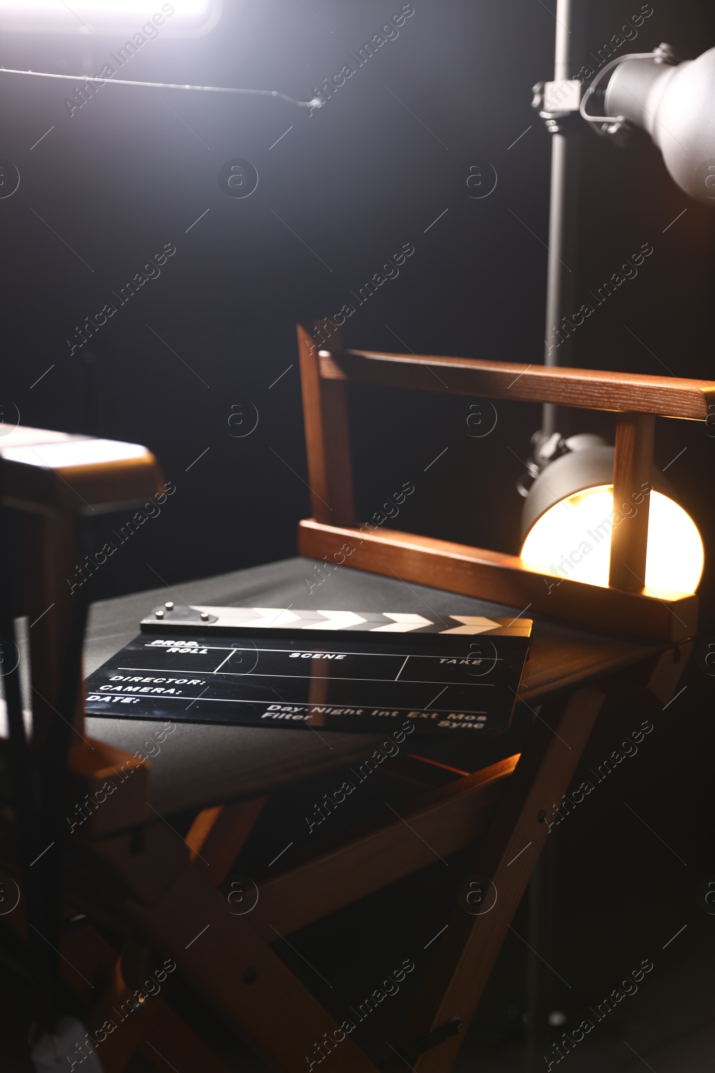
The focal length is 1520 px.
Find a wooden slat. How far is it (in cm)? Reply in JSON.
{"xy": [501, 580], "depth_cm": 123.0}
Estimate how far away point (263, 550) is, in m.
1.600
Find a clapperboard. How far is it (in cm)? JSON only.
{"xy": [316, 671], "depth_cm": 106.8}
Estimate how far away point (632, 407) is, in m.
1.135
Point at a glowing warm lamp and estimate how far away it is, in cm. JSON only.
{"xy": [590, 542], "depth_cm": 122.0}
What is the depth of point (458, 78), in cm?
155.5
